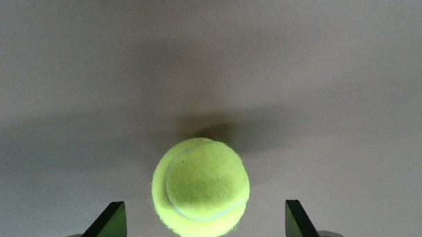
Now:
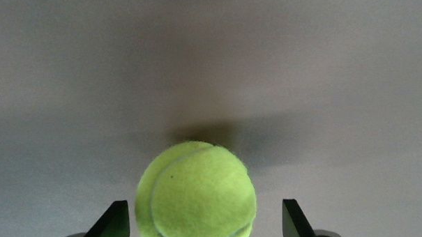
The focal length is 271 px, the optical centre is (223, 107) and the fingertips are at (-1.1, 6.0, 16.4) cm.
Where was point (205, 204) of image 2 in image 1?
[208, 182]
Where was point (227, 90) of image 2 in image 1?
[229, 91]
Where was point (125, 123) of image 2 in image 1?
[142, 122]
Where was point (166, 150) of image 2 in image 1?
[177, 144]
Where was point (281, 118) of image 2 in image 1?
[277, 113]
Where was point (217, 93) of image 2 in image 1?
[219, 95]
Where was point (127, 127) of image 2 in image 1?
[143, 126]
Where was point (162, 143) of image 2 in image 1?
[172, 140]
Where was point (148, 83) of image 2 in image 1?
[162, 88]
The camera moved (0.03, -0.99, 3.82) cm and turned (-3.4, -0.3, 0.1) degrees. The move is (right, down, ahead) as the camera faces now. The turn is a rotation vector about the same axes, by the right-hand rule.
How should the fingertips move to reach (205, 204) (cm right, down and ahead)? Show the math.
Same point in image 1: (208, 182)
Lens distortion: small
Corrected for the turn = (208, 182) rotated by (3.4, 0.3, -0.1) degrees = (210, 165)
Parallax in y = 165 - 204 = -39 px
Pixels from centre = 165 - 107 = 58 px
Depth = (focal length · move down - pixels from centre · move ahead) / parallax = (271 · (-0.99) - 58 · 3.82) / (-39) = (-268.29 - 221.56) / (-39) = -489.85 / (-39) = 12.6 cm
Right of the camera = (x - centre x) · depth / focal length = (205 - 223) · 12.6 / 271 = -0.8 cm
Down from the camera = (y - centre y) · depth / focal length = (204 - 107) · 12.6 / 271 = 4.5 cm
From the fingertips = (right, down, depth) - fingertips = (-0.8, 4.5, 12.6) - (-1.1, 6.0, 16.4) = (0.3, -1.5, -3.8) cm
Would closing now pinch that exact spot? no
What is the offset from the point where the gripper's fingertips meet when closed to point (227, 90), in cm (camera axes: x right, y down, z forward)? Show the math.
Same point in image 1: (229, 91)
Lens distortion: small, but the point shifts too little to triangulate reliably
Depth ≈ 15.1 cm
Right of the camera = (x - centre x) · depth / focal length = (227 - 223) · 15.1 / 271 = 0.2 cm
Down from the camera = (y - centre y) · depth / focal length = (90 - 107) · 15.1 / 271 = -0.9 cm
From the fingertips = (right, down, depth) - fingertips = (0.2, -0.9, 15.1) - (-1.1, 6.0, 16.4) = (1.3, -6.9, -1.3) cm
Would closing now pinch that exact spot? no
